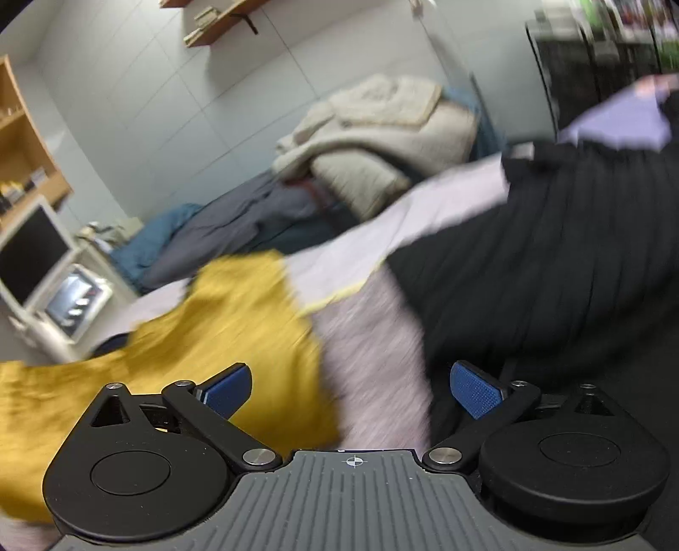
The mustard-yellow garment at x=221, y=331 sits 10.4in from the camera.
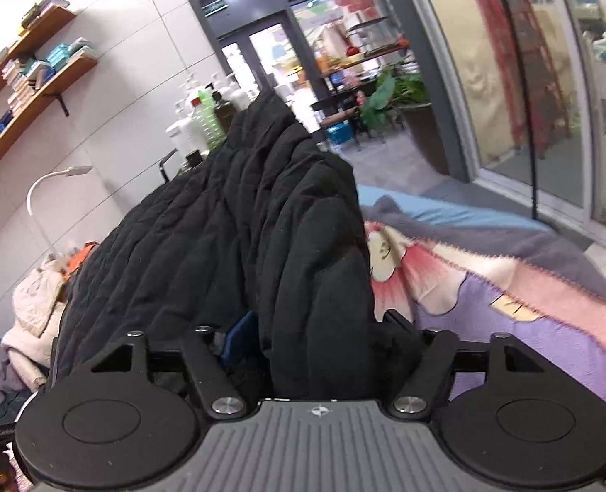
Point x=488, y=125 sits 53.5in from the camera.
